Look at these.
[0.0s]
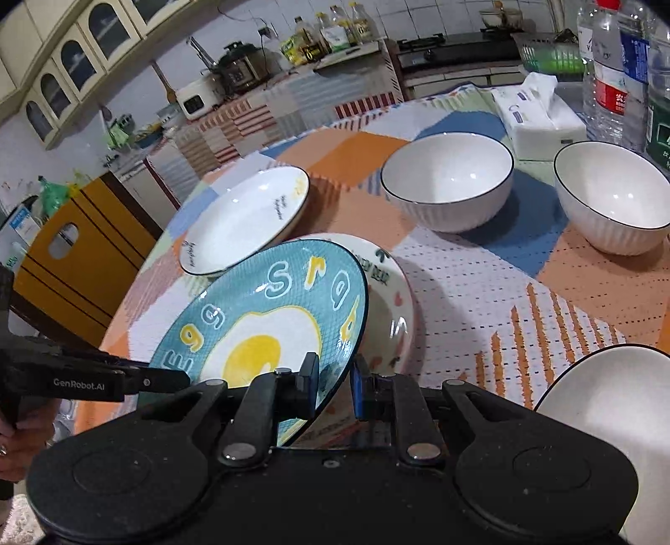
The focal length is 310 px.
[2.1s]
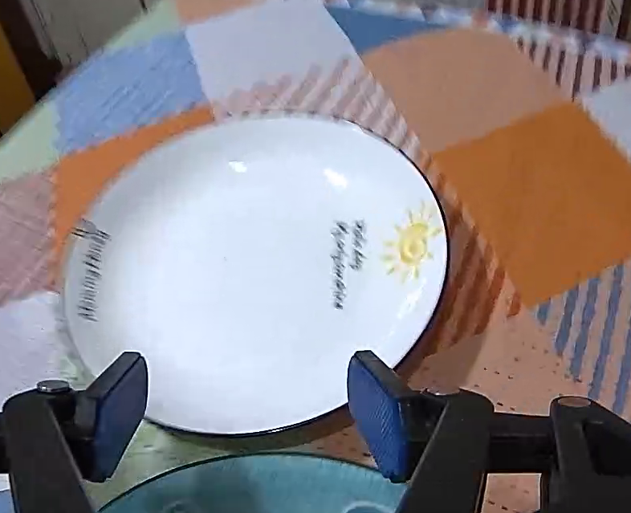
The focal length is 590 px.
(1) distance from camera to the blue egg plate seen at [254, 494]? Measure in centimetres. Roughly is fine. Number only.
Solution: 22
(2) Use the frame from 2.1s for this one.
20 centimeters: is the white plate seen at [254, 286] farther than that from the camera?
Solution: Yes
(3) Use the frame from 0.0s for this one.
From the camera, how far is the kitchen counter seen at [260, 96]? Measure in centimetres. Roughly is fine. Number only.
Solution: 112
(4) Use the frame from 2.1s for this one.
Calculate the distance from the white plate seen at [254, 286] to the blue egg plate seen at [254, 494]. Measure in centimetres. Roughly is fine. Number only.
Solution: 13
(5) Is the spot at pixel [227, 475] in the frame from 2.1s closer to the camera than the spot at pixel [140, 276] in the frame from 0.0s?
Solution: Yes
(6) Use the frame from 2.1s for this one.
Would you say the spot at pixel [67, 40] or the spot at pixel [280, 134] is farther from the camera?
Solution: spot at pixel [67, 40]
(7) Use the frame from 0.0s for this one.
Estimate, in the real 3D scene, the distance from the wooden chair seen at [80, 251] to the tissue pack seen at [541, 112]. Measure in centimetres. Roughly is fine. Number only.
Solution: 86
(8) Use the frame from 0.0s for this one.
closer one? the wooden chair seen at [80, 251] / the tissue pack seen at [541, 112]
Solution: tissue pack
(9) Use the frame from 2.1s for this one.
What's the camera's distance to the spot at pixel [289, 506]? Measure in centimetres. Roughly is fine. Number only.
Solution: 22
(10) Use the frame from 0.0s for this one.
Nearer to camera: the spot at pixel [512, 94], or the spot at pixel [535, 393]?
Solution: spot at pixel [535, 393]
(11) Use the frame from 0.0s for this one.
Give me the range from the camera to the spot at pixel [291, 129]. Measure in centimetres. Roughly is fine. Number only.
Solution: 124
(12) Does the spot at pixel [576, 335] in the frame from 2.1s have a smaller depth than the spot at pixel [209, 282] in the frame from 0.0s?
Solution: Yes
